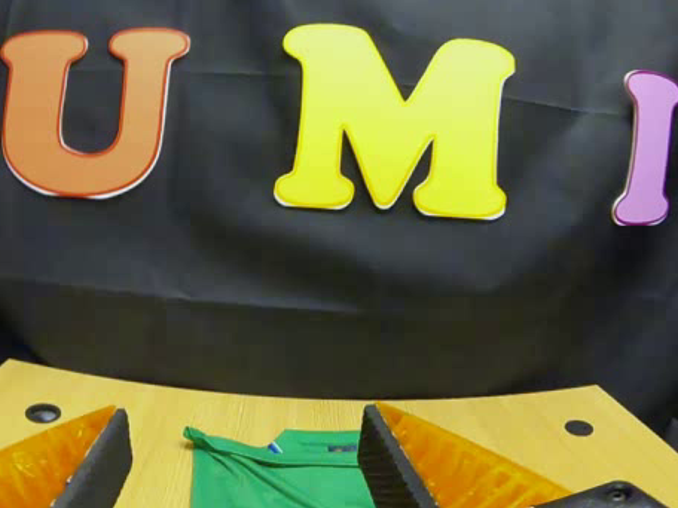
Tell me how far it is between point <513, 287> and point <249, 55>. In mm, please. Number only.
560
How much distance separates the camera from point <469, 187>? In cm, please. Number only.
67.8
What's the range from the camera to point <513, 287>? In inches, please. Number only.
28.2
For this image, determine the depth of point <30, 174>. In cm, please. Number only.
59.1
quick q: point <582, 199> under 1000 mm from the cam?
yes
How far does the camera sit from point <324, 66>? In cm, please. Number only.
61.7
